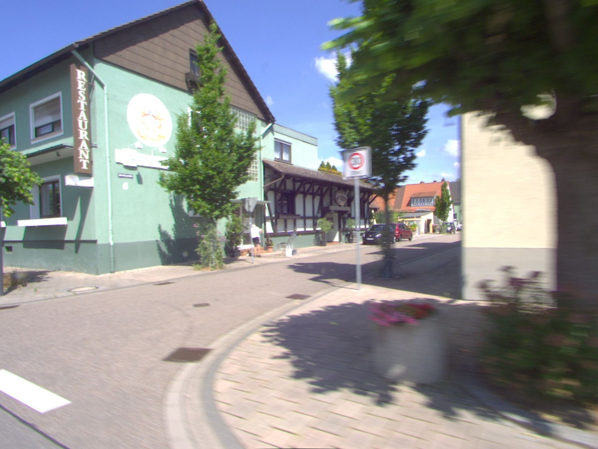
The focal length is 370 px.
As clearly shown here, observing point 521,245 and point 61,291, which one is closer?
point 521,245

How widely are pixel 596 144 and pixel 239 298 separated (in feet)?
22.5

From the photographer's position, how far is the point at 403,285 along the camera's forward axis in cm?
904

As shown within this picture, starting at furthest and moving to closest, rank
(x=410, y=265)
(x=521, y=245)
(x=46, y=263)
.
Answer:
(x=46, y=263)
(x=410, y=265)
(x=521, y=245)

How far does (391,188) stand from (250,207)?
23.9 feet

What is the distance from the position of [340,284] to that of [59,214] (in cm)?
1205

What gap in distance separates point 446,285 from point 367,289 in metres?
1.81

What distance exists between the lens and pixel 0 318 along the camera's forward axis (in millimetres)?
6869

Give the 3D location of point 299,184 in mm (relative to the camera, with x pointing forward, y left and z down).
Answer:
(24348, -31, -2547)

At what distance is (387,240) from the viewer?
10.2m

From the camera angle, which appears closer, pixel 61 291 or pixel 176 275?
pixel 61 291

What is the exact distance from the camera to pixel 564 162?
3021 millimetres

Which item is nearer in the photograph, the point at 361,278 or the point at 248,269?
the point at 361,278

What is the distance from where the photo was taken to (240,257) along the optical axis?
1822 cm

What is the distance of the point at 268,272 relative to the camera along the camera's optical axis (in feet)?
40.9

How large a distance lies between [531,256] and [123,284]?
10.4 metres

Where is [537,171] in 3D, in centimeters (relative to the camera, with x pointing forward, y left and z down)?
(598, -387, -83)

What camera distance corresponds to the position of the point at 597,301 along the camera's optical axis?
2781mm

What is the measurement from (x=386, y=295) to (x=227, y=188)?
7.69 m

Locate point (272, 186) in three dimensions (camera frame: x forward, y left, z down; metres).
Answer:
(21.72, 1.57, -2.16)

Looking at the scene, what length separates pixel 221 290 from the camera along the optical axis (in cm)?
913

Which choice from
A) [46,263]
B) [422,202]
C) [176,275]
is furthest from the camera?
[422,202]

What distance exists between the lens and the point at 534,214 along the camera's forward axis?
6.01 metres
